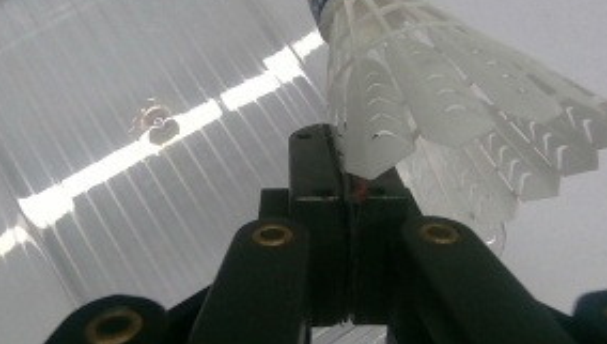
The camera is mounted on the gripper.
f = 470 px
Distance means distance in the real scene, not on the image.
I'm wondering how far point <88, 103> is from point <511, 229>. 22cm
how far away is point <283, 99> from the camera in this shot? 24cm
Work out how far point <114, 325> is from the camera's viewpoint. 6cm
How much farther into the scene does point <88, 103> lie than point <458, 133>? 14cm
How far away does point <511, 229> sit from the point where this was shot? 23cm
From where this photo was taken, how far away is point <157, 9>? 24cm
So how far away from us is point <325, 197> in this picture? 9cm
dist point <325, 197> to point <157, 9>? 19cm
